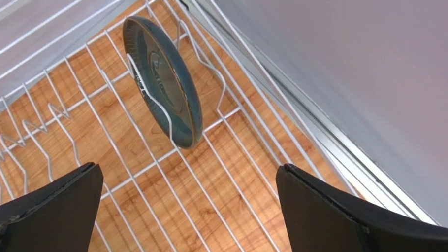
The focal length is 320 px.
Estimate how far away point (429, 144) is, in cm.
25.8
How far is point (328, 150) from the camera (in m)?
0.353
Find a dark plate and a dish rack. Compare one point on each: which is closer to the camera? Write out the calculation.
Dark plate: at (162, 54), depth ≈ 25.6 cm
Dish rack: at (190, 248), depth ≈ 34.9 cm
Depths: 25.6 < 34.9
Answer: dark plate
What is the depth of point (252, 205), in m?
0.351
